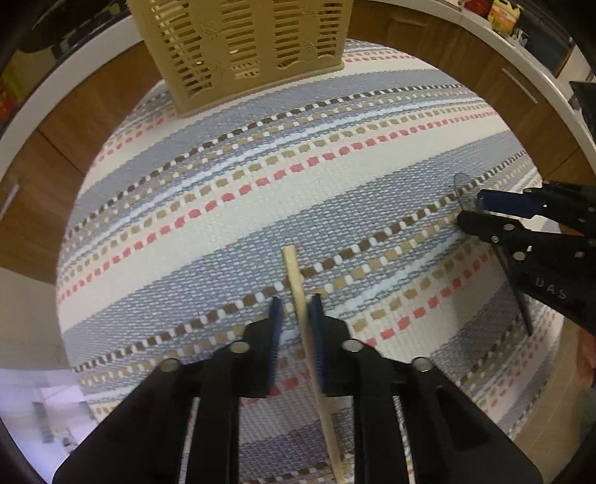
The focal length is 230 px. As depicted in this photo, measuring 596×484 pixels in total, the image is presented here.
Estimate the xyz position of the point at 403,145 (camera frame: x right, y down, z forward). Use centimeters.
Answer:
(8.7, -8.3, 16.2)

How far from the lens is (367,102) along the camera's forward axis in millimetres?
174

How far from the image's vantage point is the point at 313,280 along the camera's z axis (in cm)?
13.4

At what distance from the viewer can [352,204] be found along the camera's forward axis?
0.147 m

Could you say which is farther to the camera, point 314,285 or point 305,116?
point 305,116

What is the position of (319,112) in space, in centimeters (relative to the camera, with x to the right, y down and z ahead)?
(1.9, -11.3, 17.0)

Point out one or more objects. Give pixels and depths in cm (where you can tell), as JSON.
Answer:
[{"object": "striped cloth", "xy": [260, 194], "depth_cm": 14.9}, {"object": "tan slotted utensil basket", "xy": [238, 48]}, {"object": "wooden chopstick", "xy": [298, 282], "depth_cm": 13.2}]

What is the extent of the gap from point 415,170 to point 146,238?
209mm

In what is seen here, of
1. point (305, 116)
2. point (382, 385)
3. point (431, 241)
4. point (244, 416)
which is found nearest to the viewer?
point (382, 385)

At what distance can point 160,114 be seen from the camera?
17.6 centimetres

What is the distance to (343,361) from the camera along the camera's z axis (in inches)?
2.86

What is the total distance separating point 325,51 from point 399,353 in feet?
0.870

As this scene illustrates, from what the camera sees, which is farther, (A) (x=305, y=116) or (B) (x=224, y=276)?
(A) (x=305, y=116)

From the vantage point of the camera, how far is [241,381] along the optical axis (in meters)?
0.062

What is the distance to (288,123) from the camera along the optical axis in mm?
166

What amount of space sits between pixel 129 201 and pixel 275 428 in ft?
0.652

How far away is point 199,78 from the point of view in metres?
0.142

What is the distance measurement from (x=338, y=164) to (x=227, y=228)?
3.51 inches
